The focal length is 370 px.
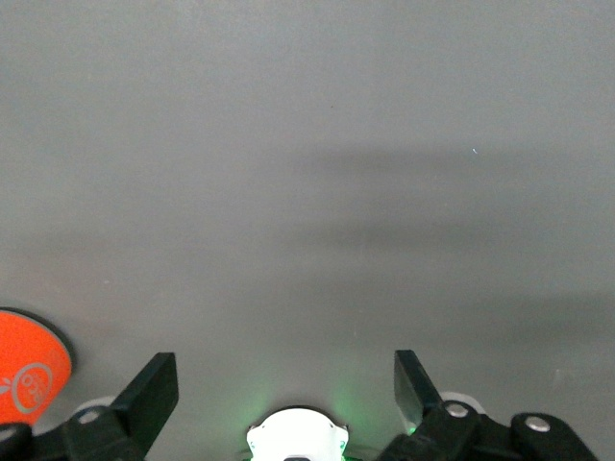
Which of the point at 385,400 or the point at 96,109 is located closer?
the point at 96,109

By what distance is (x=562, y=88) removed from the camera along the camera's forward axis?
1.464 feet

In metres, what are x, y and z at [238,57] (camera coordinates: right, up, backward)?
(-0.083, 0.205, -0.427)

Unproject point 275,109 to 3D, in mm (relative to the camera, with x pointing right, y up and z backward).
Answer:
(-43, 153, -452)

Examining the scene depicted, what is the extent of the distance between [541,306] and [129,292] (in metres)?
0.640

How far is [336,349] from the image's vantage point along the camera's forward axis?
0.613 metres

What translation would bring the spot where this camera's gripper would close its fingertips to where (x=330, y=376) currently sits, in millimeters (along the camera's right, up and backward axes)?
(44, -180, -474)

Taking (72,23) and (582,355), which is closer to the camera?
(72,23)

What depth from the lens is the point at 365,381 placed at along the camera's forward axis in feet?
2.117

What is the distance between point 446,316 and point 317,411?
0.293 metres

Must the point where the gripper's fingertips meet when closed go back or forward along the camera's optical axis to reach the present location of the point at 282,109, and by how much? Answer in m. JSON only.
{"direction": "forward", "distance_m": 0.288}

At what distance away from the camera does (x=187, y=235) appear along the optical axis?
523 mm

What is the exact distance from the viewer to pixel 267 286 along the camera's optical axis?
560 millimetres

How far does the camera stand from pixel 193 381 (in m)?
0.640

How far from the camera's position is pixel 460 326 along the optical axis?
0.596 m

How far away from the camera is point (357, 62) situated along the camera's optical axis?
43.1 centimetres

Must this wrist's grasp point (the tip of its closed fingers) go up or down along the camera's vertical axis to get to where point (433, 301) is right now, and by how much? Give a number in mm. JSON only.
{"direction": "down", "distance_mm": 40}

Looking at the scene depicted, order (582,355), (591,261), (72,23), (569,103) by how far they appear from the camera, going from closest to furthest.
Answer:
(72,23) < (569,103) < (591,261) < (582,355)

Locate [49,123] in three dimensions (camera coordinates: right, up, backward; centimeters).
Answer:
(-32.2, 13.8, -45.6)

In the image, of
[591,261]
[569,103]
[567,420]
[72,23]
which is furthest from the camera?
[567,420]

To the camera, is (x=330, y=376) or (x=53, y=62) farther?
(x=330, y=376)

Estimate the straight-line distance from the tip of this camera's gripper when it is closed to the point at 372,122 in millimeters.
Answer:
368

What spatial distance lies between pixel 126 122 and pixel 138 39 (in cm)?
9.6

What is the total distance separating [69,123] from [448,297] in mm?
573

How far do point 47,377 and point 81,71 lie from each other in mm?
435

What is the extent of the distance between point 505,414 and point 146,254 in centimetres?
68.7

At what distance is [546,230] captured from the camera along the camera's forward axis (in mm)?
526
